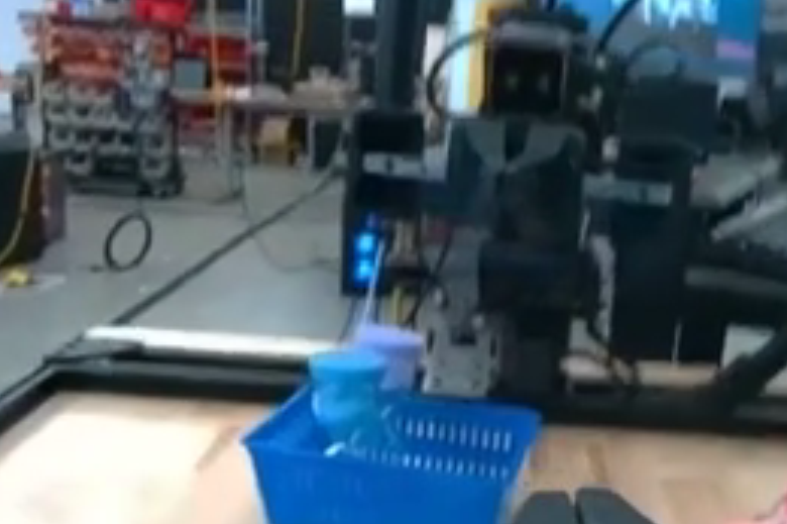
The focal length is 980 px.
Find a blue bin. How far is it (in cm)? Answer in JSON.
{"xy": [410, 498], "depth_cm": 52.9}
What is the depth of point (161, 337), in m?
0.847
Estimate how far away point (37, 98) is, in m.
4.934
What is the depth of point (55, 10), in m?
4.890
